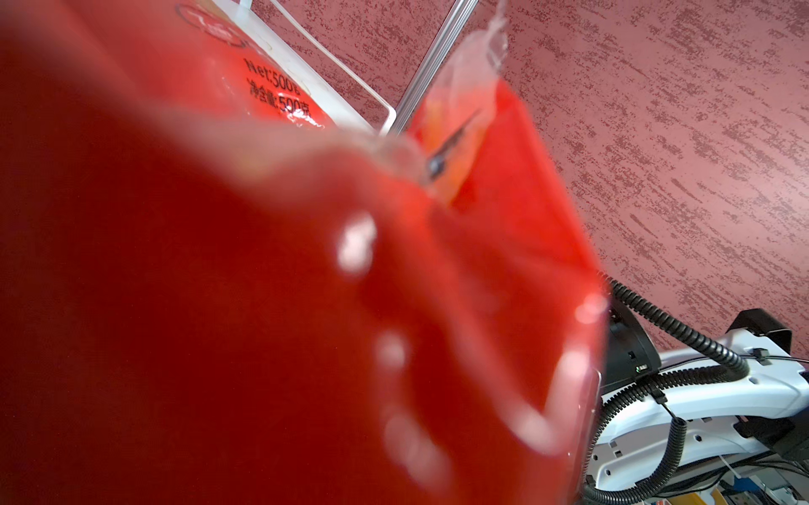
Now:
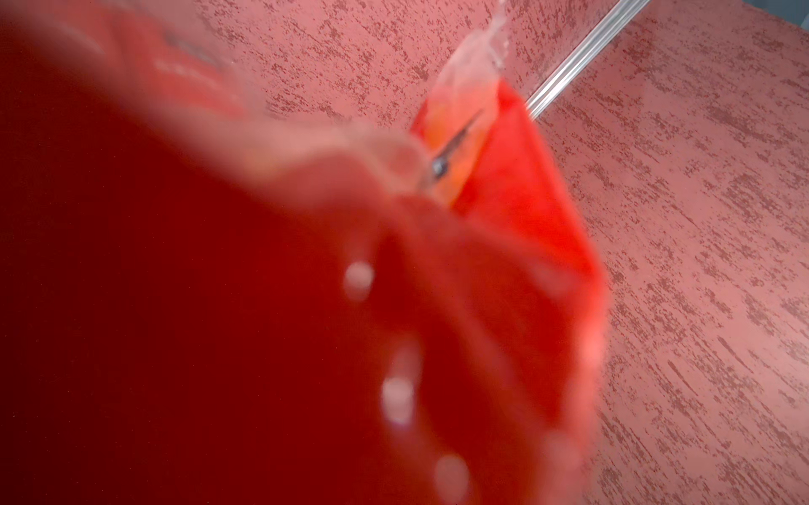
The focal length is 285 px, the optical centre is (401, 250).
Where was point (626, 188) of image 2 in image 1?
[577, 54]
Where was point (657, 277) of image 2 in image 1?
[614, 137]
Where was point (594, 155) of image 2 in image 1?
[542, 27]
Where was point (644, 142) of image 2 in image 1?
[589, 0]
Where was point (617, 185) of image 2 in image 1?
[569, 53]
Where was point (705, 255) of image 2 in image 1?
[655, 103]
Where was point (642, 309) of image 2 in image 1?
[603, 172]
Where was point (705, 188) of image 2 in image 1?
[650, 34]
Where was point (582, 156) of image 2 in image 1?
[531, 31]
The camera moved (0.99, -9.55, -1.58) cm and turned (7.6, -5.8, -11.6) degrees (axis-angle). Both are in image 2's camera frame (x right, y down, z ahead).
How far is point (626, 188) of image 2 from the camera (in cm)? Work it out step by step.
Same point in image 1: (577, 54)
Lens distortion: small, but non-square pixels can throw off triangulation
Estimated depth ≈ 61.8 cm
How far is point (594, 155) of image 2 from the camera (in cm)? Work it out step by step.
Same point in image 1: (542, 27)
Lens distortion: small, but non-square pixels can throw off triangulation
Estimated depth ≈ 65.9 cm
